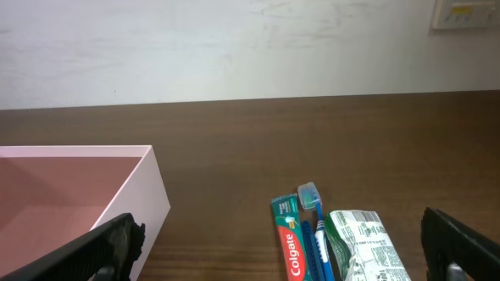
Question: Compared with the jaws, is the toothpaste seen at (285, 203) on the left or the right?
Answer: Right.

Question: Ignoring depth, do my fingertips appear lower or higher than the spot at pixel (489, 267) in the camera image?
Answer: Higher.

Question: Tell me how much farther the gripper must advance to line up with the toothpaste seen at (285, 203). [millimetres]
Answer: Approximately 187 millimetres.

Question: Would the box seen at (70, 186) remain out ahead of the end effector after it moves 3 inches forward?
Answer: Yes.

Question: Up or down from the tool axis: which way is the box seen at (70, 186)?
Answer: Down.

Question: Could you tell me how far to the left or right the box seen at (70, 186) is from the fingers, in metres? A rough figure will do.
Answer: Left by 0.24 metres.

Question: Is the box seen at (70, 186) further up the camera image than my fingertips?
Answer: Yes.

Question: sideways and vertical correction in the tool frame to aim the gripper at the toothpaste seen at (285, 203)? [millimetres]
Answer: Right by 18 millimetres; down by 146 millimetres.

